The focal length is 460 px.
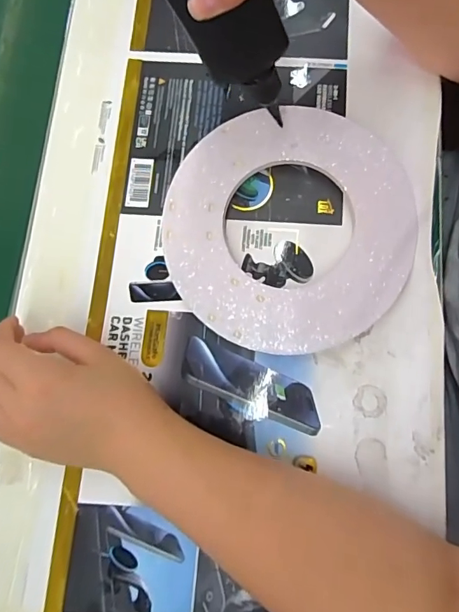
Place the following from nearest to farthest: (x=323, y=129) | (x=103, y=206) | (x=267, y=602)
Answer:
(x=267, y=602), (x=323, y=129), (x=103, y=206)

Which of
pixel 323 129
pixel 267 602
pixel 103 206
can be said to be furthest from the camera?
pixel 103 206

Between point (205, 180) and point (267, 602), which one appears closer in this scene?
point (267, 602)

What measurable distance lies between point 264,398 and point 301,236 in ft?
0.42

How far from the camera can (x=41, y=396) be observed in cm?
31.0

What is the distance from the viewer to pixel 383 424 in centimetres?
35.0

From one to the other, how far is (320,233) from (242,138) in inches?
3.95

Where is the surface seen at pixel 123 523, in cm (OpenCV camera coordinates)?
(-7.0, 14.7, 37.2)

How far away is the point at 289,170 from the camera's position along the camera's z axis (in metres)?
0.36

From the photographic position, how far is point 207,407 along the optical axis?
1.202ft

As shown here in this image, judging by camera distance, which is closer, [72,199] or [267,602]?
[267,602]

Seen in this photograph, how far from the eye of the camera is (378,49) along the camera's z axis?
0.36m

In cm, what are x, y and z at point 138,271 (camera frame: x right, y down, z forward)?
(-7.0, -3.4, 38.1)

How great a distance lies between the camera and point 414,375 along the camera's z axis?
350 millimetres

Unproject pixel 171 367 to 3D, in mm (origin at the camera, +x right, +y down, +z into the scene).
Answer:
(-40, 40, 373)

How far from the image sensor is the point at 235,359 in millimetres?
364

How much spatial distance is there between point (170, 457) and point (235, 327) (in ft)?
0.31

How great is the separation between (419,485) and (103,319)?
10.58 inches

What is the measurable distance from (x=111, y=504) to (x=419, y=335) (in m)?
0.26

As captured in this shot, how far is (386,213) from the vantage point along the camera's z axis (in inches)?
13.31

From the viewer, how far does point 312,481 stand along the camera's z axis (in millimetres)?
328

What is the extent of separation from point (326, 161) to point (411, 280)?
116mm
